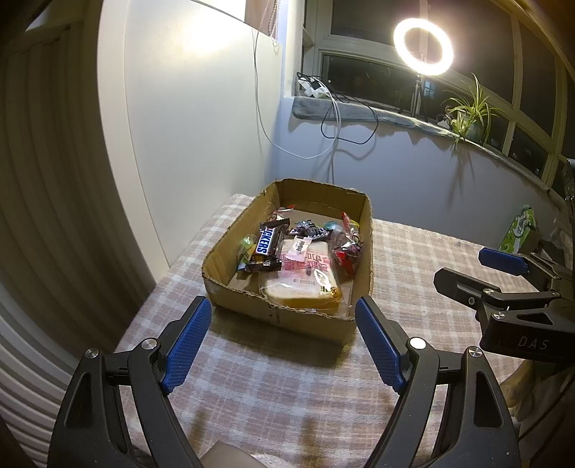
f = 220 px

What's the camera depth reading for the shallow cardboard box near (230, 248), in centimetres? 27.0 cm
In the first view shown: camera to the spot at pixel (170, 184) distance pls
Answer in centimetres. 27.2 cm
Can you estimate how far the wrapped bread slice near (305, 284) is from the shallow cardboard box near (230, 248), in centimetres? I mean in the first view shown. 10.8 cm
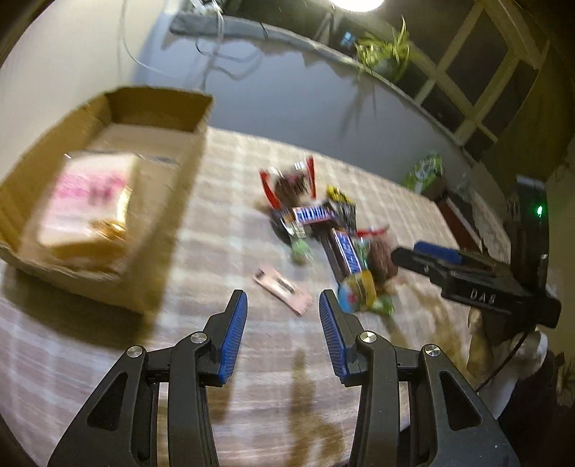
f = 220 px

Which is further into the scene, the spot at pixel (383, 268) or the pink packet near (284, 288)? the spot at pixel (383, 268)
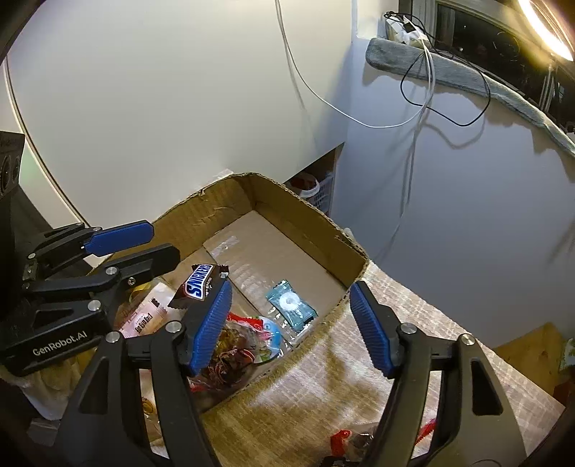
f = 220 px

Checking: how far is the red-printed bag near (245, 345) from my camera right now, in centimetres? 13.5 cm
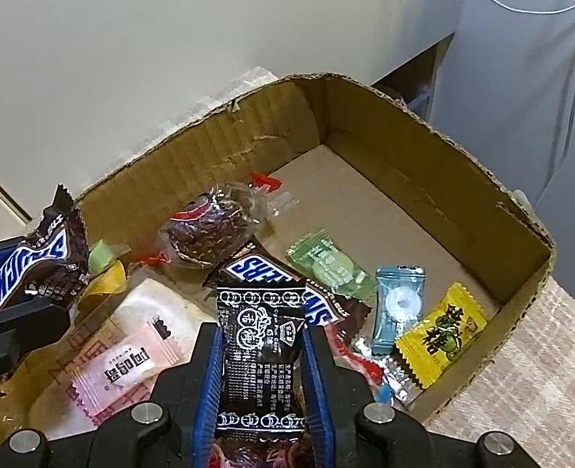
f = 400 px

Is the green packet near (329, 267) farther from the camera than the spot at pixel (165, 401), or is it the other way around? the green packet near (329, 267)
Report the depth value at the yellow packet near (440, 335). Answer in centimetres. 17.5 cm
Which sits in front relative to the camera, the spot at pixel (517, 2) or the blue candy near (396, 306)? the blue candy near (396, 306)
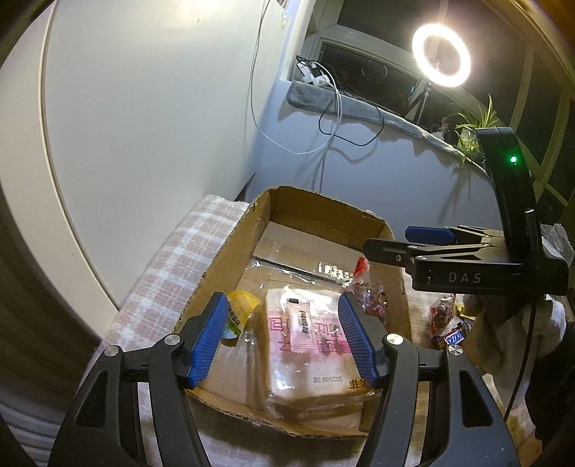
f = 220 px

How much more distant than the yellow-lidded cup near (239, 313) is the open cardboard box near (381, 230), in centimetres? 10.9 cm
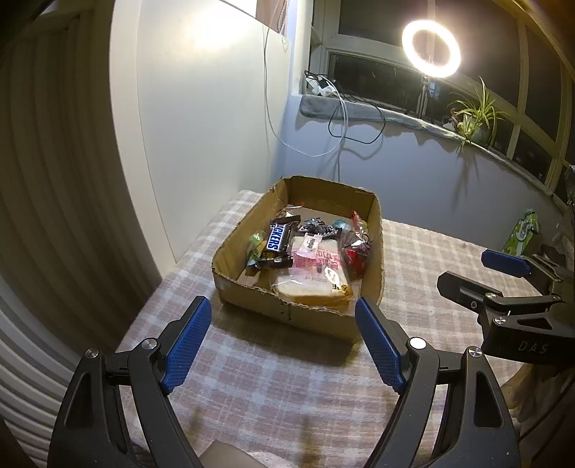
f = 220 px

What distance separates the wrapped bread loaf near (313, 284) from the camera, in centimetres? 21.6 cm
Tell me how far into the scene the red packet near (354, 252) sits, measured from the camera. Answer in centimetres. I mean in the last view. 25.8 cm
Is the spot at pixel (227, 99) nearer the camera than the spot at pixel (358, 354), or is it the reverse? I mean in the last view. the spot at pixel (358, 354)
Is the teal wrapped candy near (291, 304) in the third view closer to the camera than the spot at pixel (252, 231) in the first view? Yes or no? yes
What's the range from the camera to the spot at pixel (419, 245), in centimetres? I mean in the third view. 61.0 cm
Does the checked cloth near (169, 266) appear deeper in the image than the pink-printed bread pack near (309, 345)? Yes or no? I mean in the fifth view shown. yes
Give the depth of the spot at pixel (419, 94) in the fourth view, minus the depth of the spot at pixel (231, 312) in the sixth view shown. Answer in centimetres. 41.7 cm
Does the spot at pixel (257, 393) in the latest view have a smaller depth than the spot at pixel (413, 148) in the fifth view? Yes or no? yes
